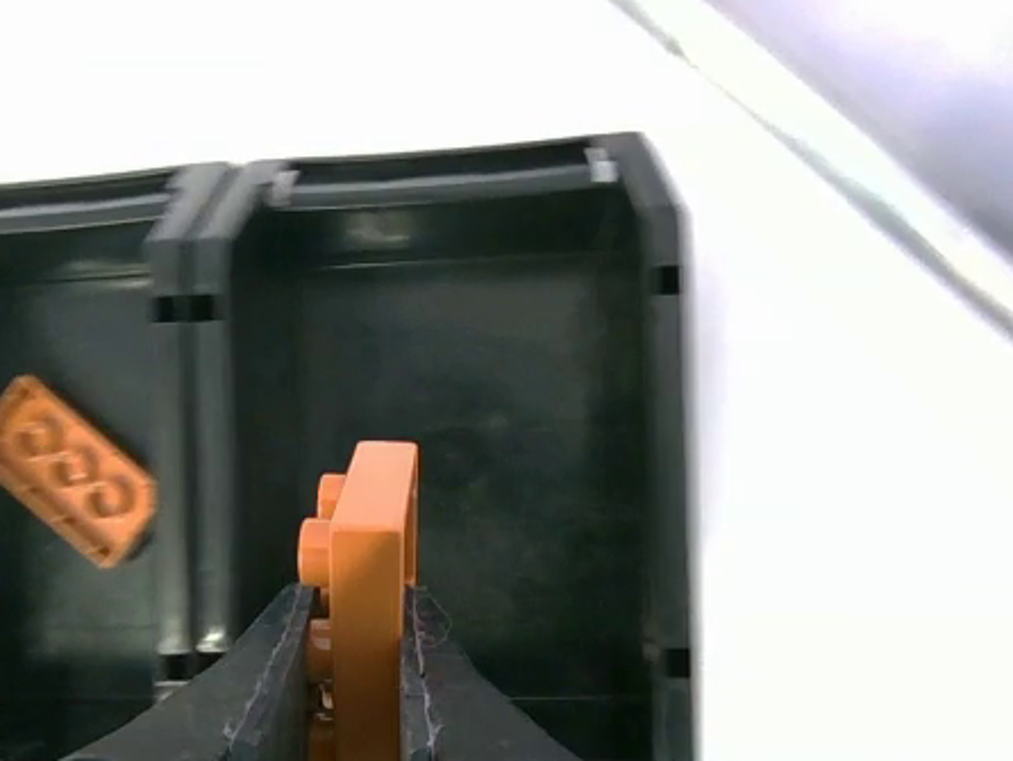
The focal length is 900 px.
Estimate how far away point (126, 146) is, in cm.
30.3
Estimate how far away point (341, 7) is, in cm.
29.4
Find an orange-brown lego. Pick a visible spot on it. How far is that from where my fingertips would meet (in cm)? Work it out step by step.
Where the fingertips would meet: pixel (358, 611), depth ≈ 14.9 cm
Orange-brown lego: pixel (37, 446), depth ≈ 29.4 cm
Forward = object depth − fingertip depth = 29.4 − 14.9 = 14.5 cm
Right of the fingertips ≈ -11.1 cm
Down from the fingertips ≈ -3.6 cm
Distance = √(forward² + right² + down²) = √(14.5² + (-11.1)² + (-3.6)²) = 18.6 cm
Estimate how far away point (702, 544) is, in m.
0.284
